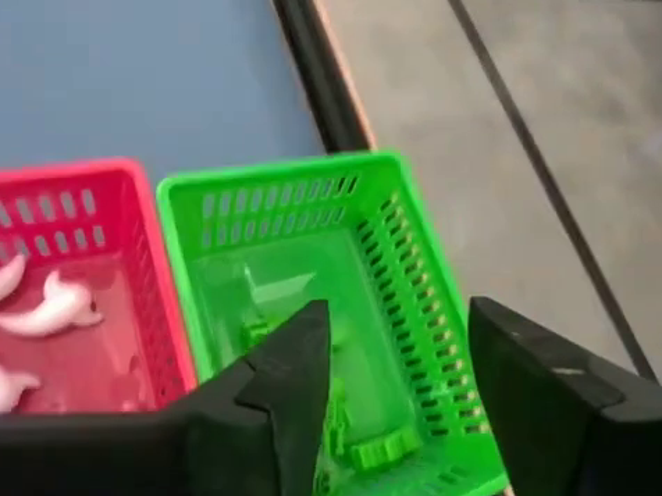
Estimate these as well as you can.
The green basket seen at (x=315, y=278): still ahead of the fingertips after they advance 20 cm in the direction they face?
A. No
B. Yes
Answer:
A
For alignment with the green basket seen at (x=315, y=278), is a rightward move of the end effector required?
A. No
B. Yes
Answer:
A
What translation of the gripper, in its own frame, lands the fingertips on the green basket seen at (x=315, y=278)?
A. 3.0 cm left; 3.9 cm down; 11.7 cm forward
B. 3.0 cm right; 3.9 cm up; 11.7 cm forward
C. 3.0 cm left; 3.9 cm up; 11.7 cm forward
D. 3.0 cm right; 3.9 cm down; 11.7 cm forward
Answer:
A
